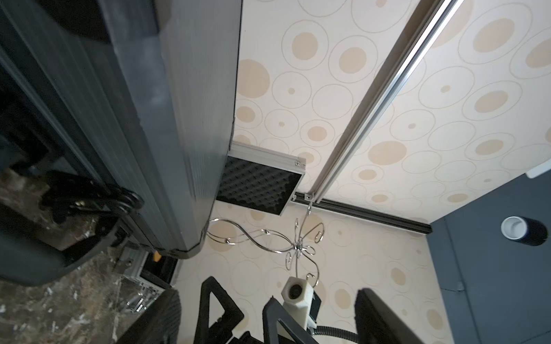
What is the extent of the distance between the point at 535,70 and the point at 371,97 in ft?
0.985

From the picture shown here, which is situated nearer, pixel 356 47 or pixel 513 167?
pixel 356 47

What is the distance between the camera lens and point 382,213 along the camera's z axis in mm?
958

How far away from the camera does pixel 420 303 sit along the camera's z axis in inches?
32.77

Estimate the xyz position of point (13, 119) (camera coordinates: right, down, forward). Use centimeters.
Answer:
(-11.1, -2.1, 9.2)

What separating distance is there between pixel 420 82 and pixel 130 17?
614 millimetres

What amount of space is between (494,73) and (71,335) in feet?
2.631

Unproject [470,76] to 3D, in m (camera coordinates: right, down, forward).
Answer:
(0.414, -0.192, 0.511)

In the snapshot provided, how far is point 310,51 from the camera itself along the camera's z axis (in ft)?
1.726

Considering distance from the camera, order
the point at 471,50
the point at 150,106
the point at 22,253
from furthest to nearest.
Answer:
the point at 471,50 → the point at 22,253 → the point at 150,106

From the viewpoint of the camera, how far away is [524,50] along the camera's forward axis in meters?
0.465

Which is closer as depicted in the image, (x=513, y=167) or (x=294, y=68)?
(x=294, y=68)

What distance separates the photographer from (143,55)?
0.079 meters

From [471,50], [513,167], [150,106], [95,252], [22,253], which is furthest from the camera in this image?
[513,167]

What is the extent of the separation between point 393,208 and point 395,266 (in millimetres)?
202

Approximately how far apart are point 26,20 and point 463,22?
610 millimetres

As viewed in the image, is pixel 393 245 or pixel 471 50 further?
pixel 393 245

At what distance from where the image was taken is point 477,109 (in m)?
0.563

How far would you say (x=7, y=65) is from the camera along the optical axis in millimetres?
80

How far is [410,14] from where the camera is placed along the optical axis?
0.452 metres

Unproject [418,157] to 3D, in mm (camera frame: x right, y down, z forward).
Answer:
(421, -41, 701)

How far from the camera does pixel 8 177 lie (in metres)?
0.136

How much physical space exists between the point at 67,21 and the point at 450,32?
59.5cm
